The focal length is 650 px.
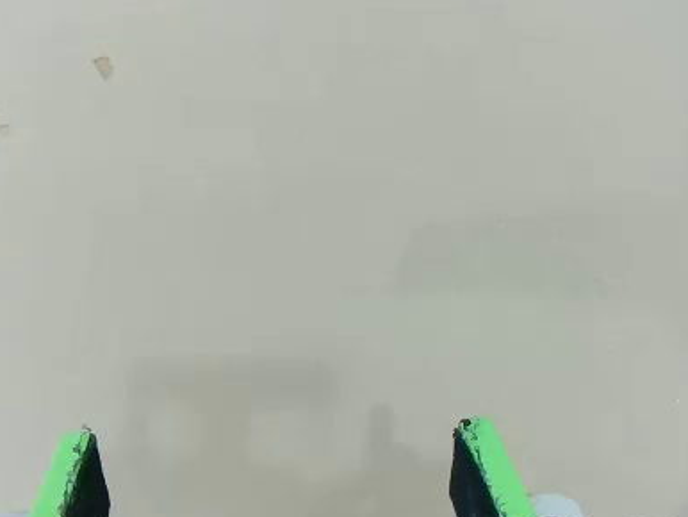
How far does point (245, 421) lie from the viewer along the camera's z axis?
0.803ft

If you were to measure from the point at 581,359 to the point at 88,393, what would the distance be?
0.201 m

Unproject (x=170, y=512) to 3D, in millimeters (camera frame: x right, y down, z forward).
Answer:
(-69, 102, 240)

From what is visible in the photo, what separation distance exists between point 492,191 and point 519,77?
5.3cm

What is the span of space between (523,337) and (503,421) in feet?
0.111

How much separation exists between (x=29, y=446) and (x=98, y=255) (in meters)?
0.088

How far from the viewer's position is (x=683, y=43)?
10.39 inches

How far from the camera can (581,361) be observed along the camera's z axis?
0.809ft

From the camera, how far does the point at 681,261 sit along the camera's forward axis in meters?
0.251

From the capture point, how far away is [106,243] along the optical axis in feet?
0.834

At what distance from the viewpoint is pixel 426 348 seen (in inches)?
9.76

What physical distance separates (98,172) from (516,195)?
17.3cm

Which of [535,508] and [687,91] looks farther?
[687,91]

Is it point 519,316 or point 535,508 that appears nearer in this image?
point 535,508

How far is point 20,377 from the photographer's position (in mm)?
247

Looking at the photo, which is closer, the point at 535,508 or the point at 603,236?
the point at 535,508

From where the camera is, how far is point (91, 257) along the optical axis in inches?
9.99

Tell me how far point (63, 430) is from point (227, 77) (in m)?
0.164

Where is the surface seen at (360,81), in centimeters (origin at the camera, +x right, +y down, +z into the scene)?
(0.7, -7.4, 26.2)

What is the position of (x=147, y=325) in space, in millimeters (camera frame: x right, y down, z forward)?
(-79, 27, 250)

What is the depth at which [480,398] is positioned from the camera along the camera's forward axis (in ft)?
0.804
